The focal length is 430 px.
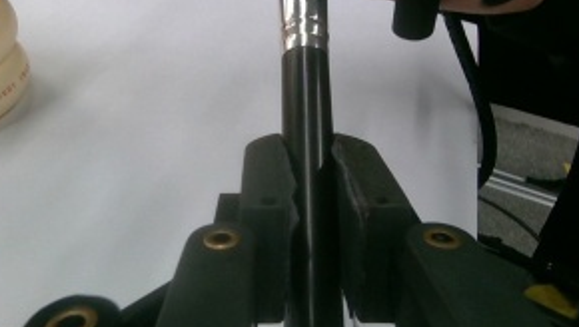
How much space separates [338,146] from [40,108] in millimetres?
255

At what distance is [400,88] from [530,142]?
139.7cm

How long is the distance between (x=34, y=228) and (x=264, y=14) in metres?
0.29

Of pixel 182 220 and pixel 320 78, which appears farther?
pixel 182 220

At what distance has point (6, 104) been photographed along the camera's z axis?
0.833ft

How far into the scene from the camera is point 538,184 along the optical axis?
134.2 cm

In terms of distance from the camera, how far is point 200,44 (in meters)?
0.36

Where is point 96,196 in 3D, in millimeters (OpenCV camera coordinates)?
(-107, 18, 235)

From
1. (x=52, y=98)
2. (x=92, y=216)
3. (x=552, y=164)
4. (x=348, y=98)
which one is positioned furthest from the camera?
(x=552, y=164)

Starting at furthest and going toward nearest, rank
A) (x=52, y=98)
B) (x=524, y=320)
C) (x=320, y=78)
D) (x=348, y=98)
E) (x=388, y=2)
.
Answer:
1. (x=388, y=2)
2. (x=348, y=98)
3. (x=52, y=98)
4. (x=320, y=78)
5. (x=524, y=320)

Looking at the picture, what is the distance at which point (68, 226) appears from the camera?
0.718 ft

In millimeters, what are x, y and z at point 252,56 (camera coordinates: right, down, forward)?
(-31, -90, 360)

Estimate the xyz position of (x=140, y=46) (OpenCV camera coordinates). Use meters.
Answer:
(-0.121, -0.095, 0.342)

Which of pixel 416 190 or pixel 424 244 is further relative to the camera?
pixel 416 190

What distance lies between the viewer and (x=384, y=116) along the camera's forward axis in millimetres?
336

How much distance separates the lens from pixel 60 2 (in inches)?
14.54

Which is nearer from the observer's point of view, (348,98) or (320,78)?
(320,78)

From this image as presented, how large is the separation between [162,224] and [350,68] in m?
0.22

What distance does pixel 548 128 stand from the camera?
163.6 centimetres

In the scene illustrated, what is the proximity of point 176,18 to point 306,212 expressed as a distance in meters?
0.35

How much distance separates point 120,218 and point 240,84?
146 millimetres

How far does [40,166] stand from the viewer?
0.793ft

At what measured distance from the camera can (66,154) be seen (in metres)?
0.25
